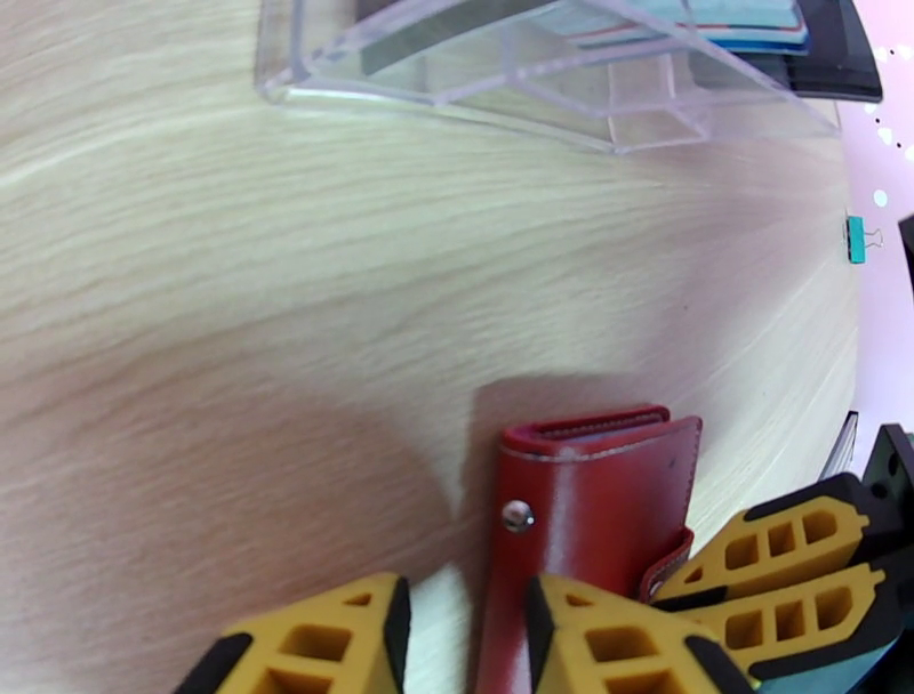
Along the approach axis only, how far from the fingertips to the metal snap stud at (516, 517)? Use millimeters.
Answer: 12 mm
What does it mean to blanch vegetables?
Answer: Boil them briefly, then cool them in ice water
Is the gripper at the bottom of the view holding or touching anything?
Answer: It doesn't appear to be holding anything, though one of its yellow fingers is in front of the red leather item.
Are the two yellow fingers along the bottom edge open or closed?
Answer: Open, with a gap between them
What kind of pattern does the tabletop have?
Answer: It has a pale wood-grain pattern with streaky lines.
